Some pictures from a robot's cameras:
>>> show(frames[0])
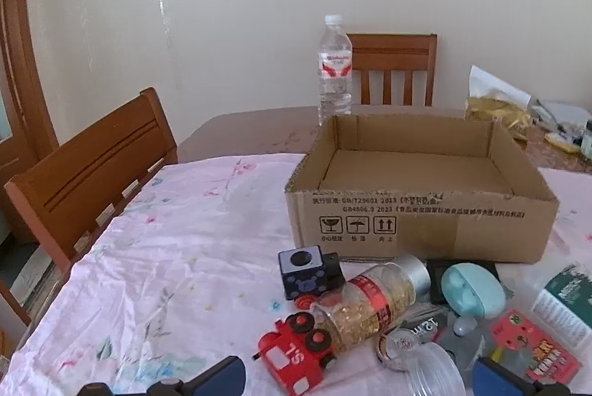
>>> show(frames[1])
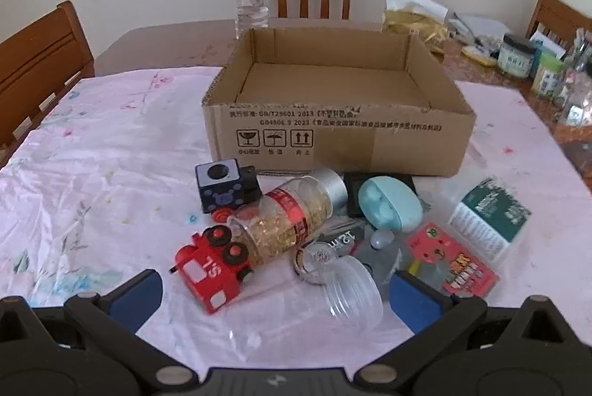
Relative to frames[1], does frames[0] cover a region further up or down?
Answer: Up
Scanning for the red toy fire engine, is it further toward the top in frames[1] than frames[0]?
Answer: Yes
